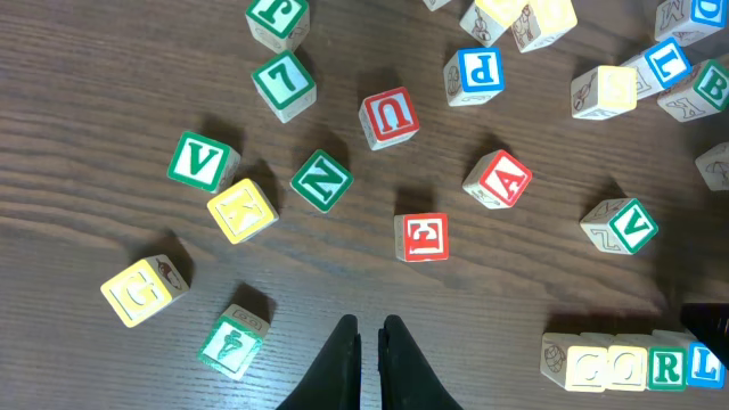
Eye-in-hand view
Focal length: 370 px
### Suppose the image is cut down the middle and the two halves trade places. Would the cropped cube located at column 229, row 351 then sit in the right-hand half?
yes

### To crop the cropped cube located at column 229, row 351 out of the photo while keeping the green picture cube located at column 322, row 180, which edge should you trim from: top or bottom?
bottom

